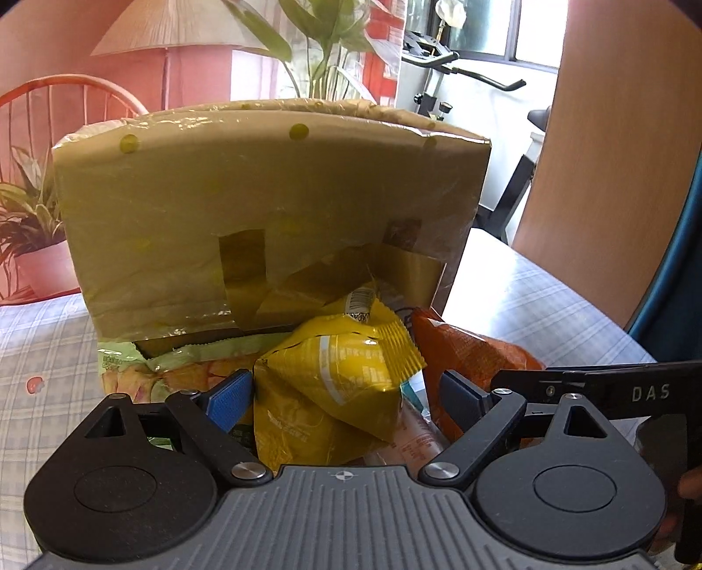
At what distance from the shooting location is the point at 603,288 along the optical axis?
437 millimetres

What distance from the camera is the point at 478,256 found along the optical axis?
1.708 ft

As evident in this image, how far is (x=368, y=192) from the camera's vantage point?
0.196 metres

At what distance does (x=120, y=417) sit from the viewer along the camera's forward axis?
0.076 m

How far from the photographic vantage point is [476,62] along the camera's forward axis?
3.749 feet

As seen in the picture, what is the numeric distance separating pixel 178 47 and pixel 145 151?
0.372m

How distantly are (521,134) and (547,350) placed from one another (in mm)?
1103

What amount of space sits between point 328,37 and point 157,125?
0.505 metres

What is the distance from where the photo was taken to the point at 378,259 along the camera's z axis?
23.0cm

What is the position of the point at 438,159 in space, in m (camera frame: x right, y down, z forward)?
(0.063, -0.092, 0.199)

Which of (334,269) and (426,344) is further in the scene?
(334,269)

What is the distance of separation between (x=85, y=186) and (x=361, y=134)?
155mm

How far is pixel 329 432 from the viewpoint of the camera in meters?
0.123

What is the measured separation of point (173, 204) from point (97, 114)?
352 mm

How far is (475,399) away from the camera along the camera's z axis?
10.4cm

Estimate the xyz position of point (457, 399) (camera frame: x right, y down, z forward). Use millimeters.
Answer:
(44, 40, 118)

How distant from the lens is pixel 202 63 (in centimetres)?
36.1

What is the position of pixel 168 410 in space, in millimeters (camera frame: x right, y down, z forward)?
(-52, 33, 83)

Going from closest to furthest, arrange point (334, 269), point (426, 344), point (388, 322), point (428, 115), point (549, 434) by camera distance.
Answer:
point (549, 434) < point (388, 322) < point (426, 344) < point (334, 269) < point (428, 115)

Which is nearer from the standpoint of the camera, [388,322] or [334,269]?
[388,322]

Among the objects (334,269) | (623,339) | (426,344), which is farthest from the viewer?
(623,339)

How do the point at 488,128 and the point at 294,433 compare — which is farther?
the point at 488,128

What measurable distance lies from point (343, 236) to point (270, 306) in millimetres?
67
